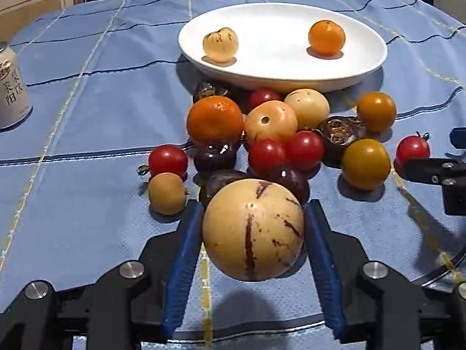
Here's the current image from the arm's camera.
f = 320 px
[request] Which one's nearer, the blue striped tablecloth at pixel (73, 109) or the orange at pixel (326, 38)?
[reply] The blue striped tablecloth.
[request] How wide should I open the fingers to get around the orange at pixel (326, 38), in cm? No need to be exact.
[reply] 5 centimetres.
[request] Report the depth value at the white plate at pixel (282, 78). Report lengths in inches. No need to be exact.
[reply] 11 inches.
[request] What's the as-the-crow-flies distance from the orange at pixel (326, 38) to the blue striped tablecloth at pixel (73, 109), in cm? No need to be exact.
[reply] 31 centimetres.
